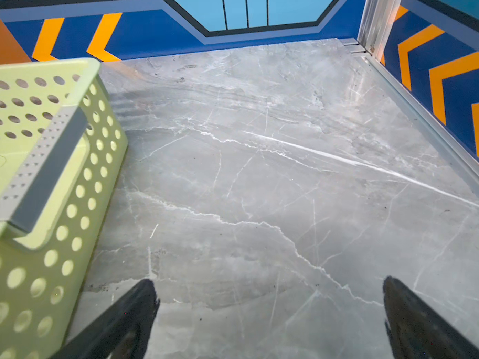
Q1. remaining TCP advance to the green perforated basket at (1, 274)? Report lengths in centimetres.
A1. About 0.9 cm.

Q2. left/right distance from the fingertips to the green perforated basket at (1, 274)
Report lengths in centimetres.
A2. Left: 12.2 cm.

